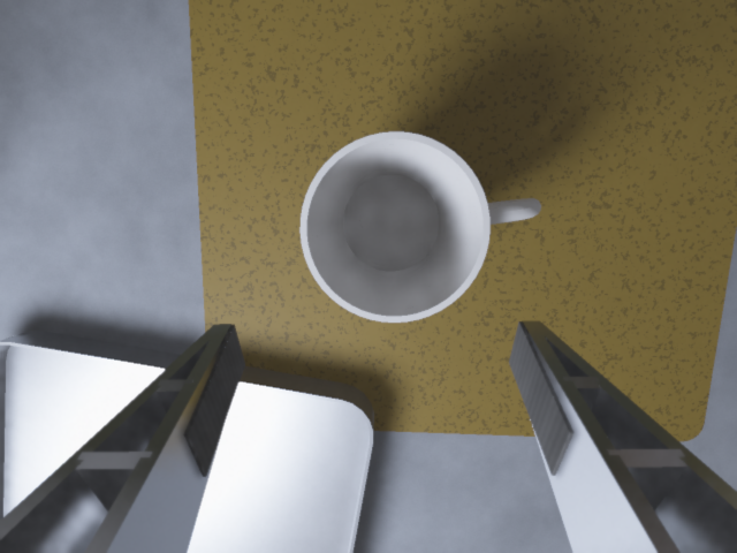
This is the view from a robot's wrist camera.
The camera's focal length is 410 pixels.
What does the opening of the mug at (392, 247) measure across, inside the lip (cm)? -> Approximately 8.5 cm.
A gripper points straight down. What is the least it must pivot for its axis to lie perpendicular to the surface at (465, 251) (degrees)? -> Approximately 86 degrees.
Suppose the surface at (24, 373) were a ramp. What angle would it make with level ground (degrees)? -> Approximately 0 degrees.
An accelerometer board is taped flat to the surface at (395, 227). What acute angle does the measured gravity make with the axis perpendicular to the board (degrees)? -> Approximately 0 degrees.
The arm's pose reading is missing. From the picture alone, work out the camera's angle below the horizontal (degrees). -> Approximately 80 degrees.
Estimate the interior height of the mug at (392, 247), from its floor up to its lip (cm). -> Approximately 9.5 cm.
